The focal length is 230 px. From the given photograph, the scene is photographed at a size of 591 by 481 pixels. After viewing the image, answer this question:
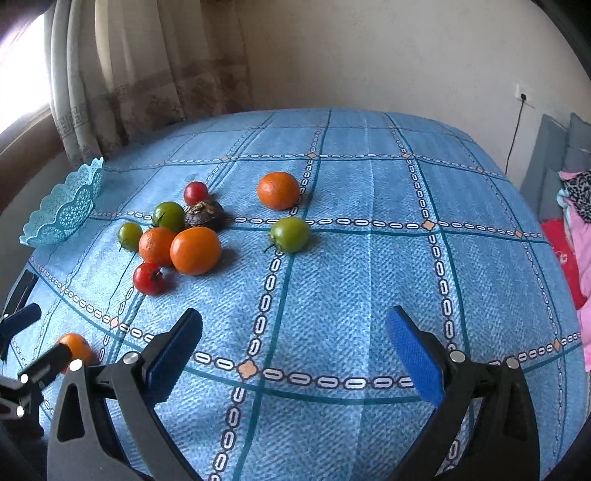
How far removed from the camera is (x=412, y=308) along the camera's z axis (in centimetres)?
13.3

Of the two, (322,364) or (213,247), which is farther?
(213,247)

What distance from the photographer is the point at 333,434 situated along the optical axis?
0.295ft

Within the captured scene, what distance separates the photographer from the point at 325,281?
159 millimetres

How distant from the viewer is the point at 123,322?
0.469 feet

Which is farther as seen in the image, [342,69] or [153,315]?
[342,69]

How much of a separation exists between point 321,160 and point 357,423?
275 millimetres

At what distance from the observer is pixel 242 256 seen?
183 mm

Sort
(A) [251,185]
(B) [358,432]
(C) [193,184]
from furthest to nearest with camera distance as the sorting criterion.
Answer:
(A) [251,185], (C) [193,184], (B) [358,432]

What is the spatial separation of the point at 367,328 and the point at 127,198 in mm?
349

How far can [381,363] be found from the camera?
0.372 ft

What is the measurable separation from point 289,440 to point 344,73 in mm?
1205

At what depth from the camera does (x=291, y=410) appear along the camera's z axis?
10.2 cm

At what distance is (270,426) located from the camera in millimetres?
96

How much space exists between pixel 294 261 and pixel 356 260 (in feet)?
0.15

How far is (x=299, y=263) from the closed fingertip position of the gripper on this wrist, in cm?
4.8

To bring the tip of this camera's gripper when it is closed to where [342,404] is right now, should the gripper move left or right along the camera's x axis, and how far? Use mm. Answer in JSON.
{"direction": "right", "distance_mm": 26}

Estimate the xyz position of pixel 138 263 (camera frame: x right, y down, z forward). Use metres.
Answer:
(-0.153, 0.019, 0.187)

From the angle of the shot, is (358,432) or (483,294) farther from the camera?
(483,294)

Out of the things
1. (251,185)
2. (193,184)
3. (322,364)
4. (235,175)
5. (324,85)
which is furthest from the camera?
(324,85)

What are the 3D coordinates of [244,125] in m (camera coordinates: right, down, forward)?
(-0.097, -0.235, 0.403)

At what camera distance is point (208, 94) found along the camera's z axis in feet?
2.25

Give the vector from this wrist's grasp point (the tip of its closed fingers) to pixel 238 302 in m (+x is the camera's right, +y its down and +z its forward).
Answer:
(-0.040, 0.004, 0.025)

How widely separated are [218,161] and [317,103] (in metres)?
0.92

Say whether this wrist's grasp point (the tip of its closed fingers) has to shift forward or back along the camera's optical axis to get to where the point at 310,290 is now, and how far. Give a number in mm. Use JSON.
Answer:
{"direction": "forward", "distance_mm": 26}

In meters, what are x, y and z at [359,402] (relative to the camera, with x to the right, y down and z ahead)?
(0.037, 0.087, 0.101)

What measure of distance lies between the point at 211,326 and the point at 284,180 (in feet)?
0.45
